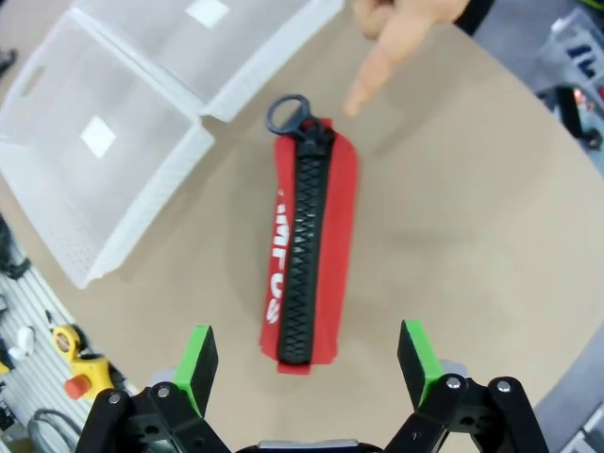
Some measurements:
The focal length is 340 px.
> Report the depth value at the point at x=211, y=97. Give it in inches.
13.8
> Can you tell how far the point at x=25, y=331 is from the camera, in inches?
20.8
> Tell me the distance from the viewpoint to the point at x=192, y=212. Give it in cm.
36.1
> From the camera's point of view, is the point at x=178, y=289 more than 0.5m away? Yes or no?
no
